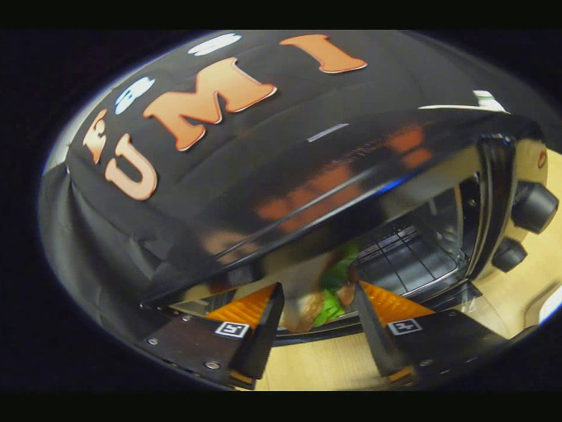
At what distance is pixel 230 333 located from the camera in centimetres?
6.7

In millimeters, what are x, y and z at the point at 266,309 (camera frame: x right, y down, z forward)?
(-11, 65, 99)

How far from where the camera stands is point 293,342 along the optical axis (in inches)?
7.84

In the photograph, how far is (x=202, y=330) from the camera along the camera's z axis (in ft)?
0.218

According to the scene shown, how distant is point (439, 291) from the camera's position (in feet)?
0.384

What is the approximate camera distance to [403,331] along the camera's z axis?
0.050 meters

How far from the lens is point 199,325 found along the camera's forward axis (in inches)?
2.78

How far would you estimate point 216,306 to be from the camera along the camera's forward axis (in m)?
0.214

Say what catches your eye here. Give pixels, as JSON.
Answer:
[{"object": "food", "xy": [331, 293]}, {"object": "toaster oven", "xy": [348, 157]}, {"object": "light wooden table", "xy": [319, 366]}]

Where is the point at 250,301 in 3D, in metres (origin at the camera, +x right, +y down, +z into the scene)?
(-0.022, 0.065, 0.109)

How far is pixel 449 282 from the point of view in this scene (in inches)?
4.50
